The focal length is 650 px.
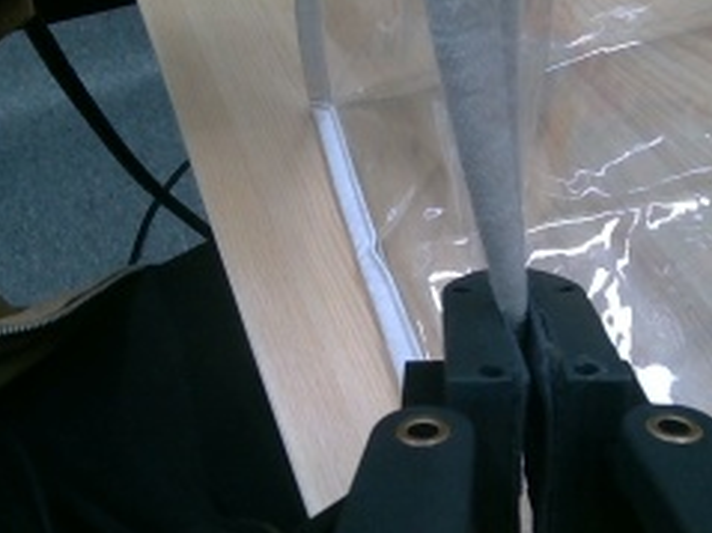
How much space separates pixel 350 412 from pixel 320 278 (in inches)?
2.15

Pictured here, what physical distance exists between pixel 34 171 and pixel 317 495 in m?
1.30

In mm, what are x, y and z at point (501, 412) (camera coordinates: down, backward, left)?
(17, -75, -17)

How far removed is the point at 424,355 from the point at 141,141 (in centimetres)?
116.1

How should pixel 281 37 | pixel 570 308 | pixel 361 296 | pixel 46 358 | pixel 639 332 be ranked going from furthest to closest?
pixel 281 37, pixel 46 358, pixel 361 296, pixel 639 332, pixel 570 308

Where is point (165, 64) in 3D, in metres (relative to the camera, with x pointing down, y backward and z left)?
(-0.099, -0.335, 0.091)

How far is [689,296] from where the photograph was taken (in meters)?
0.21

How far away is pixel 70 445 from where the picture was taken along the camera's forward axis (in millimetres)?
283

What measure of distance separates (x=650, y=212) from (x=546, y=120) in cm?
6.5

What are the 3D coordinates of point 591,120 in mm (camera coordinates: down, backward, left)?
(-63, -267, -101)

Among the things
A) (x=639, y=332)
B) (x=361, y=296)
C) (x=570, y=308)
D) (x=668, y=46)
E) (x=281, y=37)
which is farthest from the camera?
(x=281, y=37)

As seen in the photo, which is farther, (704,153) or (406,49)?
(406,49)

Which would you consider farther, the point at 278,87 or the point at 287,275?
the point at 278,87

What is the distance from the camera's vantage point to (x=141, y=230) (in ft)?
3.84

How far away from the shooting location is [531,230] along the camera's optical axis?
23.7cm

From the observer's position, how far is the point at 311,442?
0.663ft

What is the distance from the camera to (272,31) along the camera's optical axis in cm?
34.0

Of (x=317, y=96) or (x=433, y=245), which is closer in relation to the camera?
(x=433, y=245)

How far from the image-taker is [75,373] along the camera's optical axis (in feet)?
1.01

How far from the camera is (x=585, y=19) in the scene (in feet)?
1.02

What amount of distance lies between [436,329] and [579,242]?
63 millimetres

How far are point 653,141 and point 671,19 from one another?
0.09 m

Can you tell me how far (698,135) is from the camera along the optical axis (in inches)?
9.92
